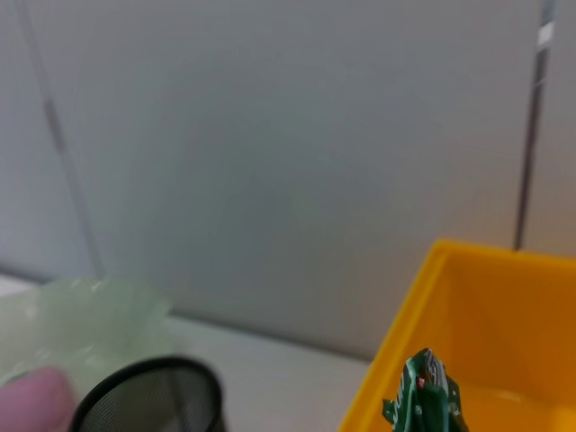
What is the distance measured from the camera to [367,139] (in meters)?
0.38

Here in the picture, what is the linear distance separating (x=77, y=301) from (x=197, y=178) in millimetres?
174

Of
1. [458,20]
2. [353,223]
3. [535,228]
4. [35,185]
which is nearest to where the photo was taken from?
[458,20]

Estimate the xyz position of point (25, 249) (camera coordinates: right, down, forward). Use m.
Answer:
(-0.309, 0.037, 0.634)

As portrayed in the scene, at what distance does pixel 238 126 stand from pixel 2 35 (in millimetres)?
246

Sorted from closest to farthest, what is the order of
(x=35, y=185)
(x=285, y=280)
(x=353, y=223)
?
(x=353, y=223) < (x=285, y=280) < (x=35, y=185)

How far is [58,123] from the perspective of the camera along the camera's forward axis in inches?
20.02

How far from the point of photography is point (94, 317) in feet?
1.67

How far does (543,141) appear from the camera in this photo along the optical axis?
335 millimetres

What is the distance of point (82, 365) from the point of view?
0.49 metres

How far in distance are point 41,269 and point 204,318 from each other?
0.746ft

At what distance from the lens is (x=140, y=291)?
0.49 meters

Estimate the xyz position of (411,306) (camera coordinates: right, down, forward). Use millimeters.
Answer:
(75, 57, 349)

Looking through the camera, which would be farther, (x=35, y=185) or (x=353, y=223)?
(x=35, y=185)

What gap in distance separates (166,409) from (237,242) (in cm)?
16.7

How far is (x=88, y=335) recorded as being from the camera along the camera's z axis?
0.51 m

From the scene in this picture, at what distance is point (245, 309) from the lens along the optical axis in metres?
0.51

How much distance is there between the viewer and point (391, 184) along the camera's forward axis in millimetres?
388

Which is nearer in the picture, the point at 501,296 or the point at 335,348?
the point at 501,296

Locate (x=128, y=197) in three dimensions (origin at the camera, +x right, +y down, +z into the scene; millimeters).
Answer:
(-155, -19, 513)

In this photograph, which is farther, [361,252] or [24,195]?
[24,195]

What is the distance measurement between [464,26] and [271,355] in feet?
1.02

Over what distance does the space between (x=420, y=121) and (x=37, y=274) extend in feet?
1.63
